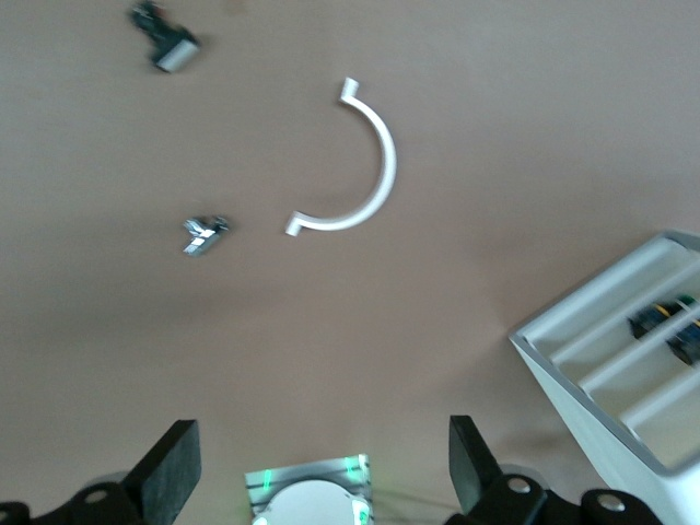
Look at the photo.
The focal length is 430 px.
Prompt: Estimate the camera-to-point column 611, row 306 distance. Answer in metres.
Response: 0.605 m

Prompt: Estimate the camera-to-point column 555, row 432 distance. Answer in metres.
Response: 0.716 m

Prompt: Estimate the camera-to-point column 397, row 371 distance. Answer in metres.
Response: 0.630 m

